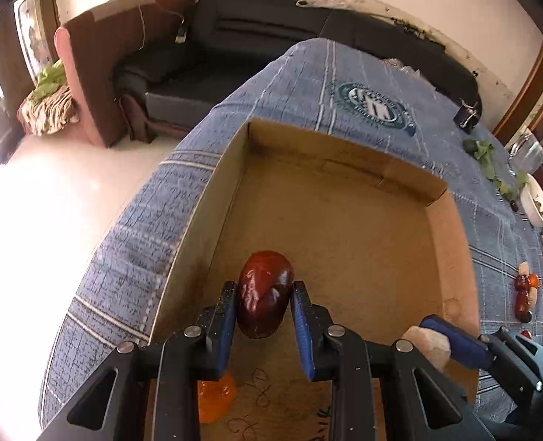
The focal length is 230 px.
| pixel 338,152 depth from viewpoint | 18 cm |
| camera distance pixel 88,176 minus pixel 272,216 | 86 cm |
| pixel 173,185 observed depth | 16 cm |
| viewer distance to pixel 134,340 | 10 cm |
| deeper object, pixel 227,339 vs pixel 72,234 | pixel 72,234 |
| dist pixel 88,176 to pixel 134,340 | 142 cm |
